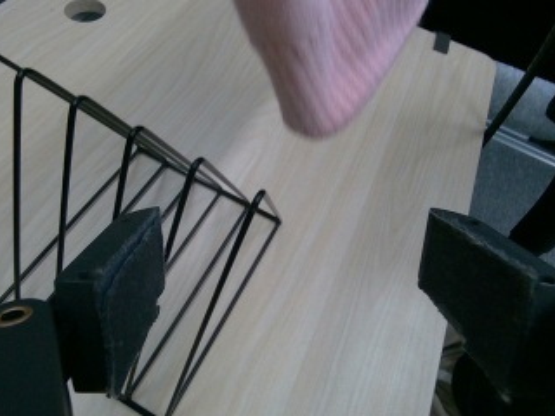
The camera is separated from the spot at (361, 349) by 0.315 m.
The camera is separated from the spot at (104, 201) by 0.340 m.
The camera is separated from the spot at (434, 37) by 0.555 m.
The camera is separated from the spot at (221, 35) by 0.483 m.
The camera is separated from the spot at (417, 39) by 0.547 m.
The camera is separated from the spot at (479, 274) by 0.080 m.
